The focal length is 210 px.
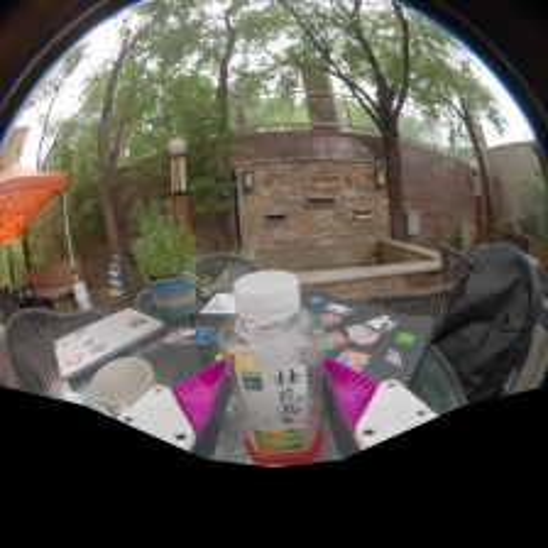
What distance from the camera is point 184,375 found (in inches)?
10.67

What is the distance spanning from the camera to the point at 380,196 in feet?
10.72

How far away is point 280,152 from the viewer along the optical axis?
3092 millimetres

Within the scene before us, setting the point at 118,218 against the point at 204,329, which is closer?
the point at 204,329

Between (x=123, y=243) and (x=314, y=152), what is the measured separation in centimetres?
339.3

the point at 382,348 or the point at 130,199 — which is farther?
the point at 130,199

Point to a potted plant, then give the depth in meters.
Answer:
[167,289], 0.490 meters

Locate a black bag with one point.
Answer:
(490,319)

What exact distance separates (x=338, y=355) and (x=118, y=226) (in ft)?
11.56

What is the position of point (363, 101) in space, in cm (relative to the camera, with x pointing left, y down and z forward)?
(-152.2, -296.5, 251.1)

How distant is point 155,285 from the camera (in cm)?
47.9

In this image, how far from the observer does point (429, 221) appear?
3.36 meters

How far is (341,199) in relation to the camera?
10.752 feet

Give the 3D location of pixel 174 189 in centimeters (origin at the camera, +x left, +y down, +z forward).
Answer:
(123.7, -102.5, 228.5)

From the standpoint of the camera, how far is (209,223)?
316.4 cm

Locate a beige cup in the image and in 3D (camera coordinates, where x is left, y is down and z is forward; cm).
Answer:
(118, 380), at (20.8, 14.3, 19.5)

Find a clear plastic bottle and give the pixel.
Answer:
(275,368)

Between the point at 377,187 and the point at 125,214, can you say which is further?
the point at 377,187

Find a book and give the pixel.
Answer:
(103, 336)

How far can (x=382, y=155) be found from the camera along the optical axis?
309.7 centimetres

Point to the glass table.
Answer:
[446, 382]

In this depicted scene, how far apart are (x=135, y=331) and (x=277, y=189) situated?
3.21 meters

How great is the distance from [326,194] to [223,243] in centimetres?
183.2
